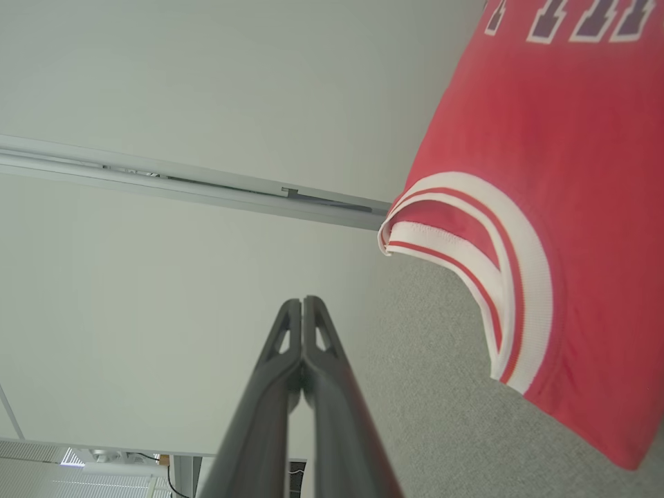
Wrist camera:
Operator: Which is closer to where the photo was taken from, the point at <255, 91> or the point at <540, 418>?
Robot: The point at <540, 418>
Operator: How far away from the viewer does the point at <7, 384> sit? A rough figure will do.
Robot: 92 cm
Operator: Now determine: the point at <494, 225> or the point at <118, 37>, which is farther from the camera?
Robot: The point at <118, 37>
Operator: I need to know if the point at <0, 250> is closer than 30 cm to the camera.
Robot: No
Operator: what depth is the point at <649, 77> at
A rough figure will do.
Robot: 12 cm
Operator: What is the direct line distance between the point at <540, 418> and the point at <7, 384>? A rough figure will do.
Robot: 139 cm
Operator: how far is it the point at <118, 37> to the point at <494, 225>
A rough figure will do.
Robot: 69 cm
